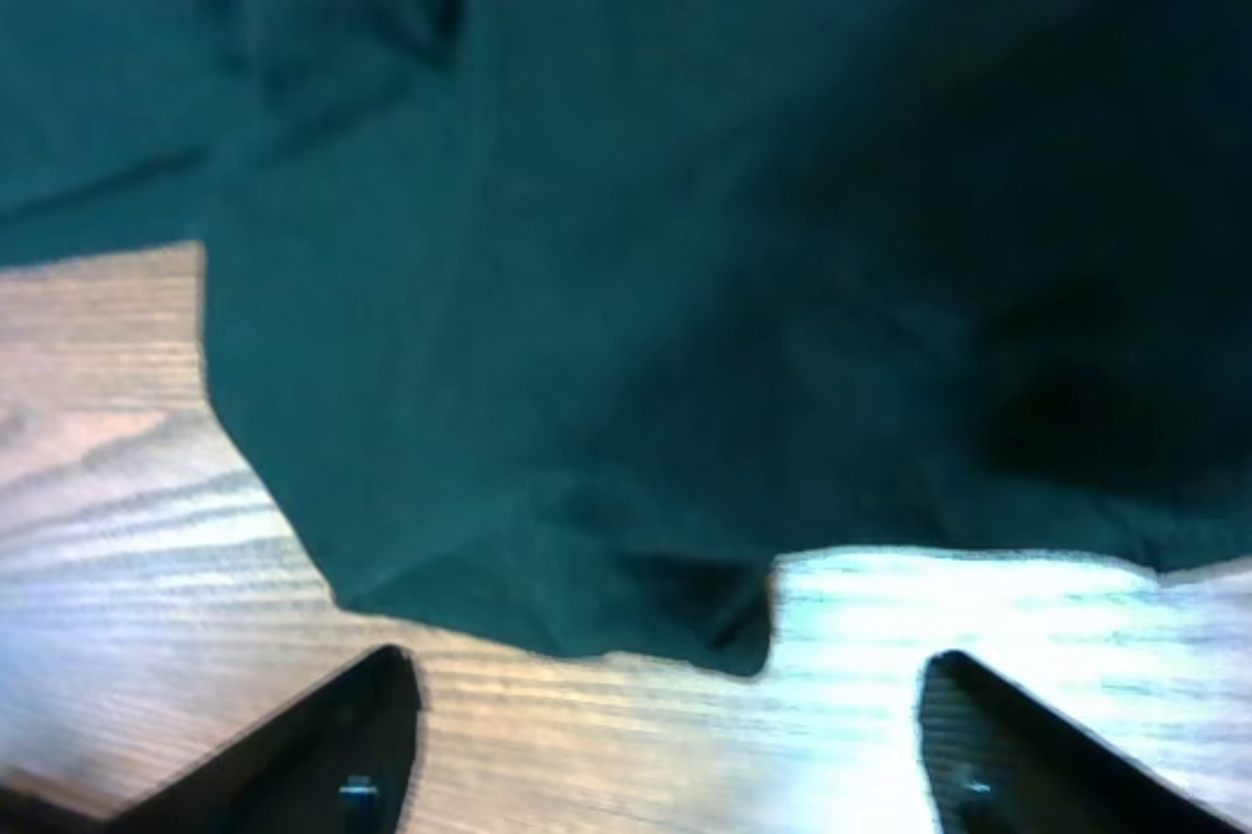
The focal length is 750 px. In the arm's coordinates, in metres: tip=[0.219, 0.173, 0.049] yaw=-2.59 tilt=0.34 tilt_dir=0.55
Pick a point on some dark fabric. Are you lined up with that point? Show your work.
Dark fabric: pixel (712, 286)
Where the gripper would land: (750, 516)
Gap right in the image: about -0.008 m
Gap up in the image: about 0.040 m
Image right, in the arm's axes = (cos(yaw), sin(yaw)) = (cos(-2.59), sin(-2.59)) = (-0.852, -0.524)
Image up, in the arm's axes = (-sin(yaw), cos(yaw)) = (0.524, -0.852)
Move = gap right * image right + gap up * image up = -0.008 * (-0.852, -0.524) + 0.040 * (0.524, -0.852) = (0.028, -0.030) m
New position = tip + move = (0.219, 0.173) + (0.028, -0.030) = (0.247, 0.143) m
Distance to move = sqrt(0.028^2 + (-0.030)^2) = 0.041 m
Lined up (within 0.02 m)? 0.041 >= 0.02, so no
